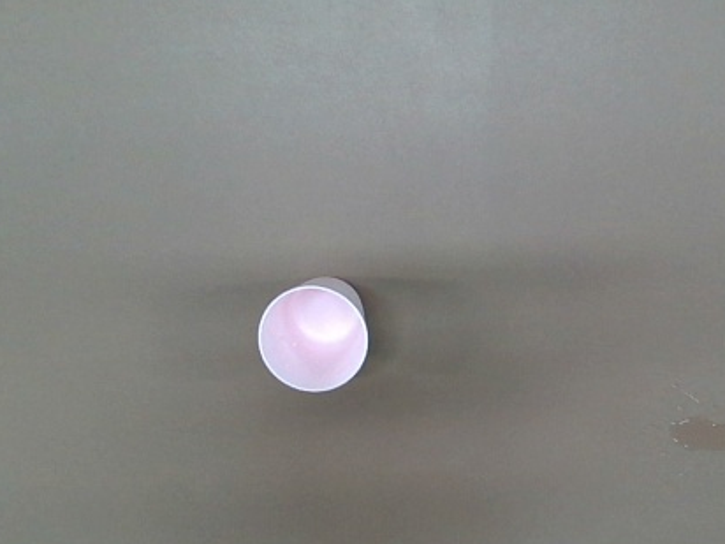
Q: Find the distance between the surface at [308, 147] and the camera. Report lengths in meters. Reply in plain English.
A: The distance between the lens and the surface at [308, 147] is 0.535 m.
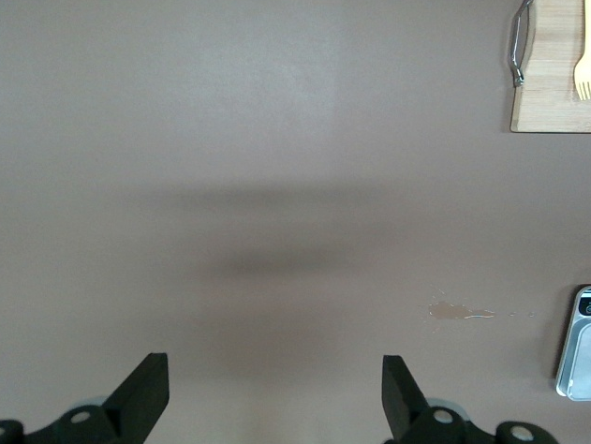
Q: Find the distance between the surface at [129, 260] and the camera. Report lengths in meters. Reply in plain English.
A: The distance between the lens and the surface at [129, 260] is 0.525 m.
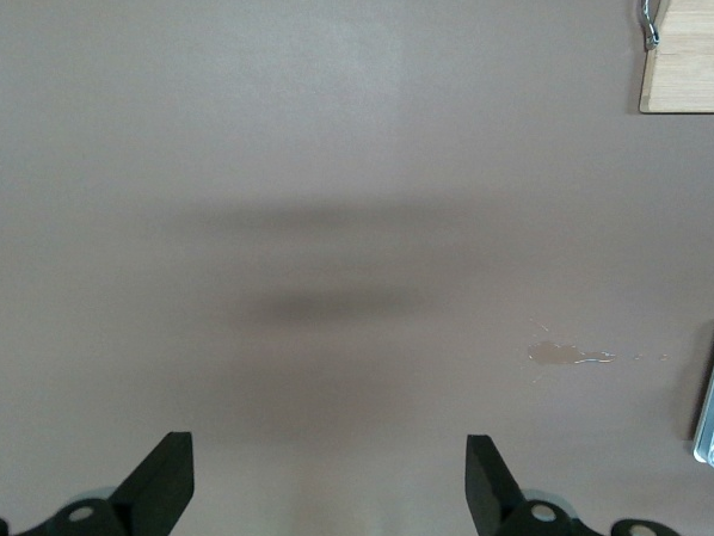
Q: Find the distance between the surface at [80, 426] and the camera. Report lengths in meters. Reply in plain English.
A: The distance between the lens and the surface at [80, 426] is 0.554 m.
